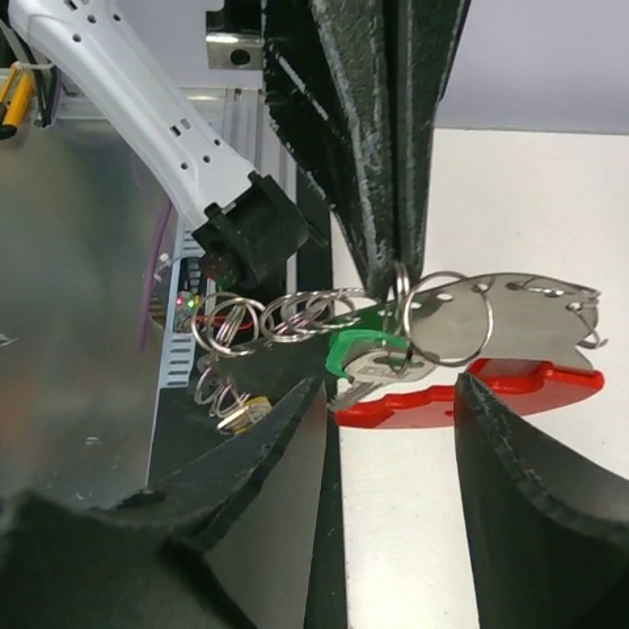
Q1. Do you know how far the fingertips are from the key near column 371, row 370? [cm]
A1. 0.6

